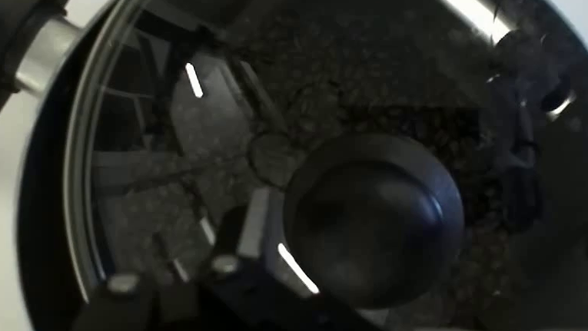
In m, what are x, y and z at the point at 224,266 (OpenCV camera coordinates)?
(-0.014, 0.020, 0.115)

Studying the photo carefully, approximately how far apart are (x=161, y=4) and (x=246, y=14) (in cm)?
3.5

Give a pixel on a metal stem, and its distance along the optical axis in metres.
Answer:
(47, 53), 0.261 metres

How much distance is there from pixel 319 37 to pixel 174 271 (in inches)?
4.55

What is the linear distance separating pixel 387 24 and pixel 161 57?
0.097 m

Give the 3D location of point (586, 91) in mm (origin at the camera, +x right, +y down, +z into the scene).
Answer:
(120, -30, 224)

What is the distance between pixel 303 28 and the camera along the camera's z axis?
241 mm

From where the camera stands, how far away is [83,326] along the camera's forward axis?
10.0 cm

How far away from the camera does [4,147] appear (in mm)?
326

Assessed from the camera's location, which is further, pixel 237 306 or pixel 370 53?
pixel 370 53

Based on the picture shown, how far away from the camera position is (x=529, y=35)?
229 millimetres

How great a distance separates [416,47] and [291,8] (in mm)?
56

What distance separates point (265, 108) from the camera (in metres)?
0.243

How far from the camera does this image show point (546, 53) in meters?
0.228

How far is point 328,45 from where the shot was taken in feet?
0.789

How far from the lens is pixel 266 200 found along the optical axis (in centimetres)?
14.7

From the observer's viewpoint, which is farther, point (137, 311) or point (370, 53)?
point (370, 53)

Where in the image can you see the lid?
(401, 76)

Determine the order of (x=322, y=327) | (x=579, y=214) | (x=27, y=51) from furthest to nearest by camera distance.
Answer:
(x=27, y=51) → (x=579, y=214) → (x=322, y=327)
